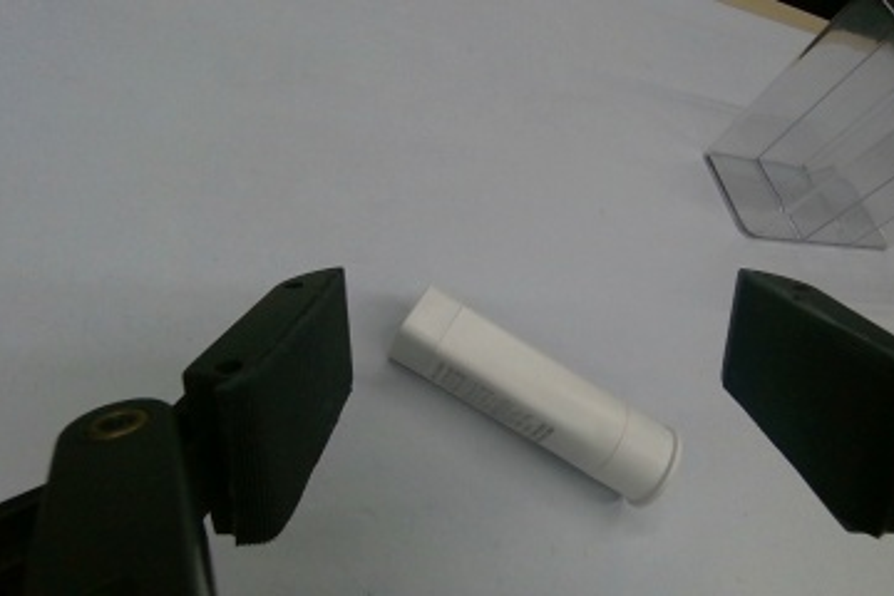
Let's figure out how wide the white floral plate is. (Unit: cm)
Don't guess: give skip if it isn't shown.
skip
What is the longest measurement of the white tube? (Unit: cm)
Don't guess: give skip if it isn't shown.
8.8 cm
